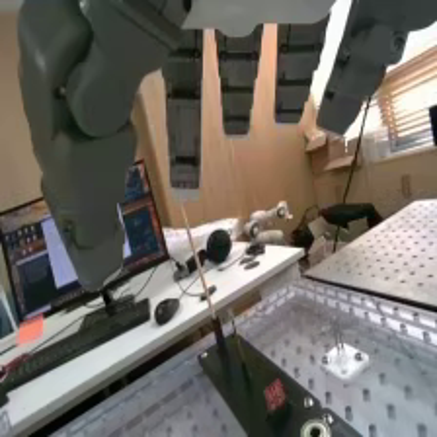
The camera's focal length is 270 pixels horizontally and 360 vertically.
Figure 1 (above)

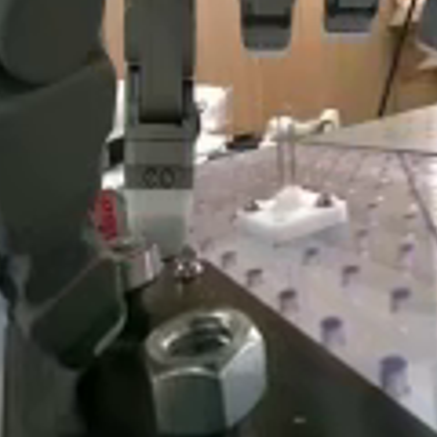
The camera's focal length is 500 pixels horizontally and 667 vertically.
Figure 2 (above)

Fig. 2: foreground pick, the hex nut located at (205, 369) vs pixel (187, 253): the hex nut located at (205, 369)
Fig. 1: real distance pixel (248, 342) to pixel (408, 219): 0.46 m
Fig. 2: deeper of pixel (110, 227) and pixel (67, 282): pixel (110, 227)
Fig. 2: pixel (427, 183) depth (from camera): 0.25 m
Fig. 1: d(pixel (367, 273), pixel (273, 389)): 0.28 m
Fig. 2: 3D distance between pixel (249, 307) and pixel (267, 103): 2.77 m
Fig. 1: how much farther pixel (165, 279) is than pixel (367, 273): 0.74 m
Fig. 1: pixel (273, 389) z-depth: 0.27 m
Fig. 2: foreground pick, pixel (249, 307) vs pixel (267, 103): pixel (249, 307)
